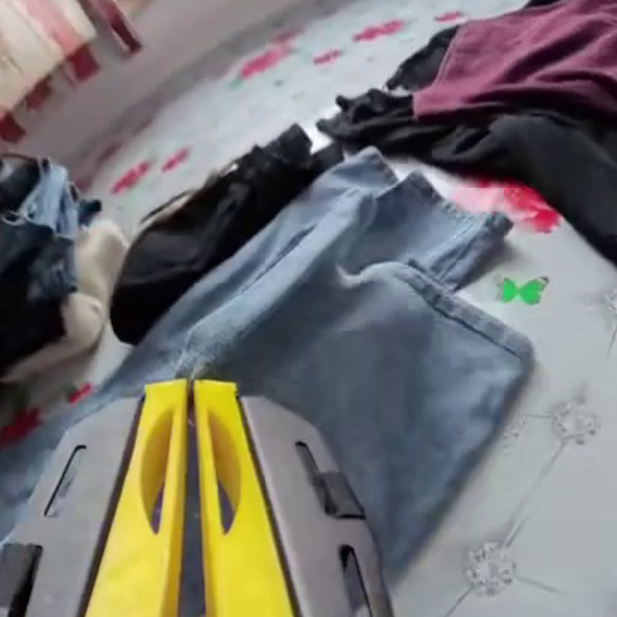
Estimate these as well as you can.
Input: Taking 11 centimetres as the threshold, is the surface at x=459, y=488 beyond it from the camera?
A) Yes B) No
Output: A) Yes
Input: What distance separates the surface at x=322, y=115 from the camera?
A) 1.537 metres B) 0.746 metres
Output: B) 0.746 metres
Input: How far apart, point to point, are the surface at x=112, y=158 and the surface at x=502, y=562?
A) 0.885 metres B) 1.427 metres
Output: B) 1.427 metres
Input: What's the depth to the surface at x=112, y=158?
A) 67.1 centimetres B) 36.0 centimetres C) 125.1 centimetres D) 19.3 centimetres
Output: C) 125.1 centimetres
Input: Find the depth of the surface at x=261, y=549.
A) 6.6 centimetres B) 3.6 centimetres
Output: A) 6.6 centimetres
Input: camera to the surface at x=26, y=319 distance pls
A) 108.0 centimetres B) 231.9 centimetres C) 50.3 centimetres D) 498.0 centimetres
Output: C) 50.3 centimetres
